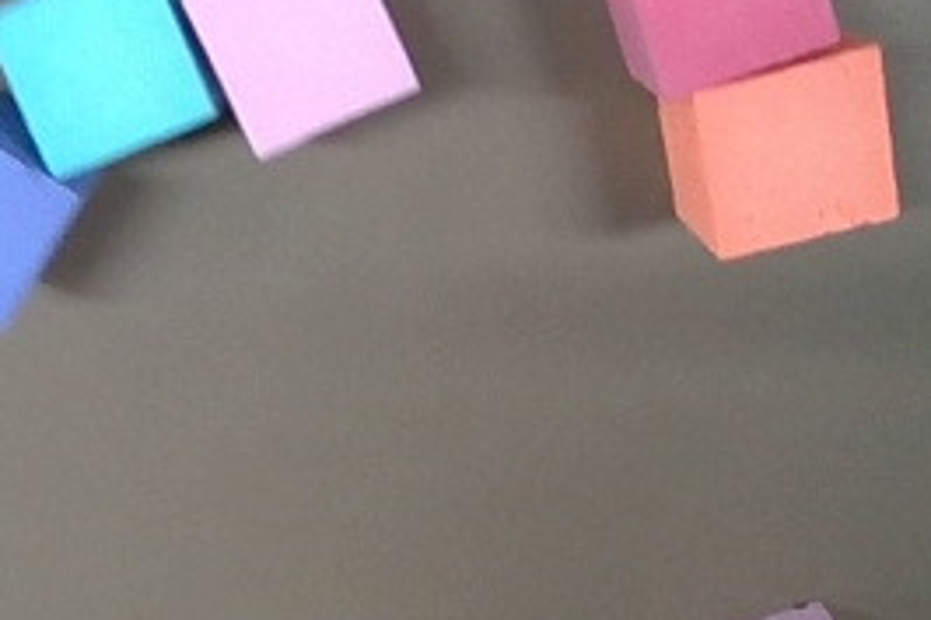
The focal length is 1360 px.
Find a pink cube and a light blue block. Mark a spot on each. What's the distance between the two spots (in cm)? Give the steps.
Pink cube: at (306, 57), depth ≈ 44.5 cm
Light blue block: at (96, 50), depth ≈ 44.9 cm
Offset across the image ≈ 7.0 cm
Depth offset = 44.9 - 44.5 = 0.4 cm
Straight-line distance = sqrt(offset across the image^2 + depth offset^2) = sqrt(7.0^2 + 0.4^2) = 7.0 cm
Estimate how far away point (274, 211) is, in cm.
52.6
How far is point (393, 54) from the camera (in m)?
0.444
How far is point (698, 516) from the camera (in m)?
0.559
